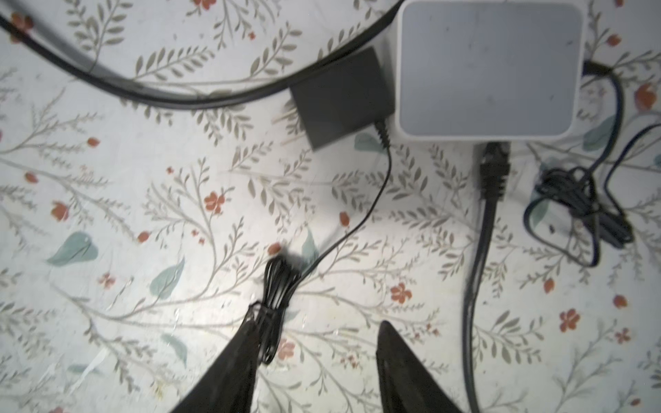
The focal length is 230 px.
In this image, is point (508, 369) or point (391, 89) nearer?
point (391, 89)

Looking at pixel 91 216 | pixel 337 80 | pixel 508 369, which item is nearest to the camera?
pixel 337 80

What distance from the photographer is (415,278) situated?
161mm

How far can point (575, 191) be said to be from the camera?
14.9 cm

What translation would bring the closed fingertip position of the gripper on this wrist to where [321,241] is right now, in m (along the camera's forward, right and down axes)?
(0.061, 0.003, -0.025)

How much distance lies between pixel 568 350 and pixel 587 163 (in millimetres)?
128

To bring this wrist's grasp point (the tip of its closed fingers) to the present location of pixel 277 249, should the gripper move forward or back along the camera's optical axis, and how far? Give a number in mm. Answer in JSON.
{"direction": "forward", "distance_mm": 61}

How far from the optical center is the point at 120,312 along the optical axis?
156 millimetres

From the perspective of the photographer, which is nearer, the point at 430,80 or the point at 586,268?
the point at 430,80

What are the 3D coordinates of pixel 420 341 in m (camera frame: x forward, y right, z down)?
(0.167, 0.073, 0.095)

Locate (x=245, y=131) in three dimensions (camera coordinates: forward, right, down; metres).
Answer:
(0.146, -0.046, -0.041)

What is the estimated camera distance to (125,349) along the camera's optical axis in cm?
15.9

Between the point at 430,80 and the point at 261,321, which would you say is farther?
the point at 261,321

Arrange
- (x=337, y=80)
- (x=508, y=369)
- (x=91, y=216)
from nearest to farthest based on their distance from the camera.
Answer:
(x=337, y=80) < (x=91, y=216) < (x=508, y=369)

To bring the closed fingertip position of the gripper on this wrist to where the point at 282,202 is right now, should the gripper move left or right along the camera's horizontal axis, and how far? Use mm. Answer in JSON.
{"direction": "left", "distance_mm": 22}

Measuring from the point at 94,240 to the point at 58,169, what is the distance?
0.150ft

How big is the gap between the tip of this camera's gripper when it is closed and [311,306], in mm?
69

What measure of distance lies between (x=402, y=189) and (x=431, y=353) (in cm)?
11.5

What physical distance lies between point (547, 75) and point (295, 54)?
0.474 feet

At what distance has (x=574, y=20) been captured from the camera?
0.128 metres

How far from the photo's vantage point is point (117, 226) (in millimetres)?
149

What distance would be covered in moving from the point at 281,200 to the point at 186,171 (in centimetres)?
6.2

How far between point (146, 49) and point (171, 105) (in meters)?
0.036

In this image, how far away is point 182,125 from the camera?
0.144 meters

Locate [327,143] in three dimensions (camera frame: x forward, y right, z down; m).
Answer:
(0.125, 0.005, -0.029)

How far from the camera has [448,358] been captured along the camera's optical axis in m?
0.170

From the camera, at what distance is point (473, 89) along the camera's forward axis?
13.0 cm
